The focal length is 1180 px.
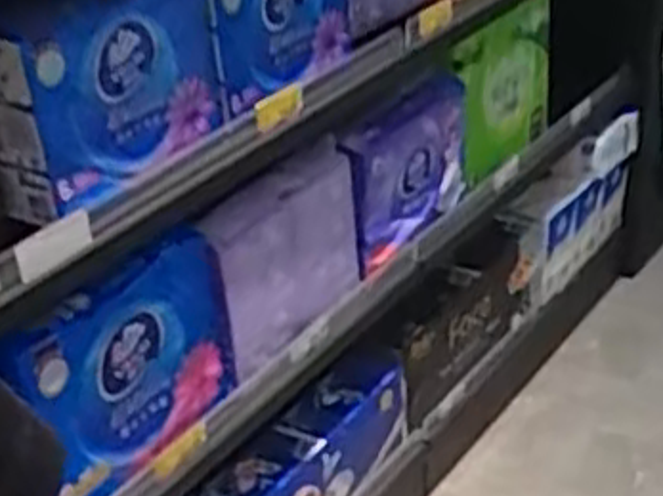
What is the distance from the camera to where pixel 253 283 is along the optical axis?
1.598 metres

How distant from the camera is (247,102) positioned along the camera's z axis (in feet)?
4.923

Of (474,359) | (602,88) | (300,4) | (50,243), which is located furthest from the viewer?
(602,88)

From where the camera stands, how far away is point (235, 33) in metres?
1.464

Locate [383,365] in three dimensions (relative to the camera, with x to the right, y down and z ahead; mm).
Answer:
(88, 202, 2018)

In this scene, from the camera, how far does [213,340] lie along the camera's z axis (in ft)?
5.009

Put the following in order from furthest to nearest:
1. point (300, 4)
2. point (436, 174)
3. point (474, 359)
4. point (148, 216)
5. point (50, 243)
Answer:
point (474, 359)
point (436, 174)
point (300, 4)
point (148, 216)
point (50, 243)

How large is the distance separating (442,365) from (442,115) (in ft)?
1.532

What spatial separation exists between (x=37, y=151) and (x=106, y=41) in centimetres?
14.3

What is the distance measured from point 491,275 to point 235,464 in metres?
0.784

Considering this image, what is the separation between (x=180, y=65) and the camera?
4.609ft

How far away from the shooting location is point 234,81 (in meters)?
1.484

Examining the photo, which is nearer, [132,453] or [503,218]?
[132,453]

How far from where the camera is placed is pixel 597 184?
268.4cm

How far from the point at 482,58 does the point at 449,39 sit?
11.0cm

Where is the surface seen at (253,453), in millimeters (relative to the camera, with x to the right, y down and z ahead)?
(-120, 316, 1812)

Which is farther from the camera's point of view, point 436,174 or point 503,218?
point 503,218

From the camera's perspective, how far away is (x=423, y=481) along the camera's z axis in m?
2.157

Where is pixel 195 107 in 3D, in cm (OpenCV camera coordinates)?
(-16.1, -16.7, 143.9)

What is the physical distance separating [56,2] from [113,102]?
0.116 meters

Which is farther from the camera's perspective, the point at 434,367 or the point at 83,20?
the point at 434,367

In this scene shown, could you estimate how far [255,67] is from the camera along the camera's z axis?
150.4 cm

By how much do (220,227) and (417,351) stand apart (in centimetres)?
68.1
